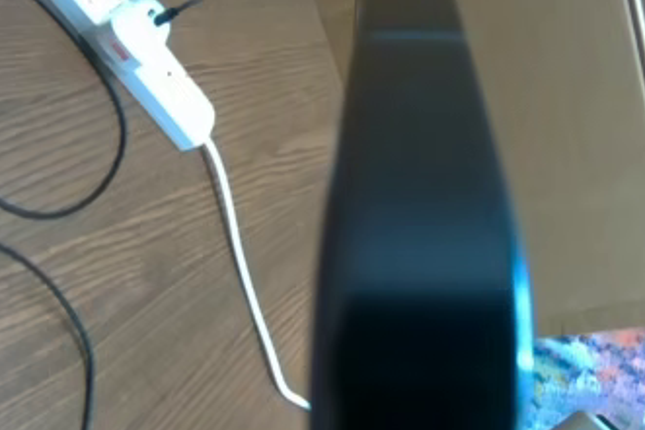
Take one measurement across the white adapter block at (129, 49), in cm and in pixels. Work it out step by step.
True size ≈ 5.8 cm
Opposite edges: (109, 67), (158, 25)
Size in pixels = sqrt((158 - 109)^2 + (67 - 25)^2) = 65 px
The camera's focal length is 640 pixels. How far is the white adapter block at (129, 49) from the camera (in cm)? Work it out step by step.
Distance from the camera = focal length * true size / size in pixels = 640 * 5.8 / 65 = 57.1 cm
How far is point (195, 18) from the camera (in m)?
0.715
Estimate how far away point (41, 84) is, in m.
0.526
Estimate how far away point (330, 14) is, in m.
0.975
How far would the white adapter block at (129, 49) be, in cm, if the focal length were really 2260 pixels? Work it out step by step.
Distance from the camera = focal length * true size / size in pixels = 2260 * 5.8 / 65 = 201.7 cm
